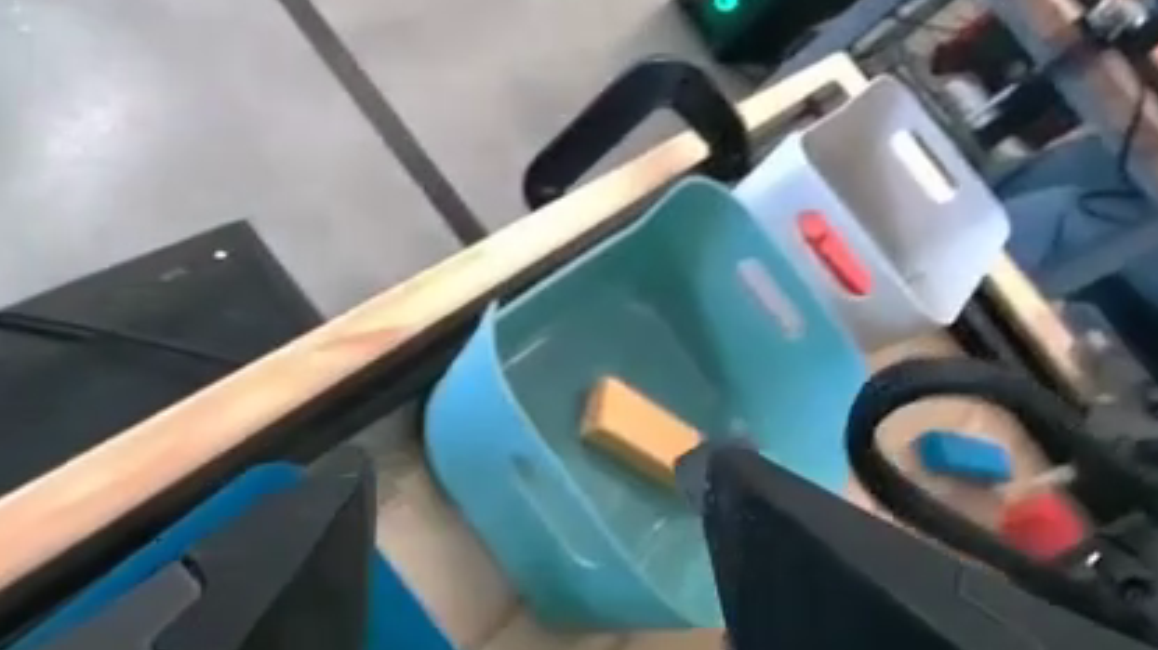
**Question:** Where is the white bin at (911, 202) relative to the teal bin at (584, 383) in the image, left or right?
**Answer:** right

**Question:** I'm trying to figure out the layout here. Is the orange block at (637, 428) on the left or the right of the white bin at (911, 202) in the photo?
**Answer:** left

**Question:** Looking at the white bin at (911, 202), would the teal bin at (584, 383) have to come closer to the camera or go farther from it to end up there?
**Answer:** farther

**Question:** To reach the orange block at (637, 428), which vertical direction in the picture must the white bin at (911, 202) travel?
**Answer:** down

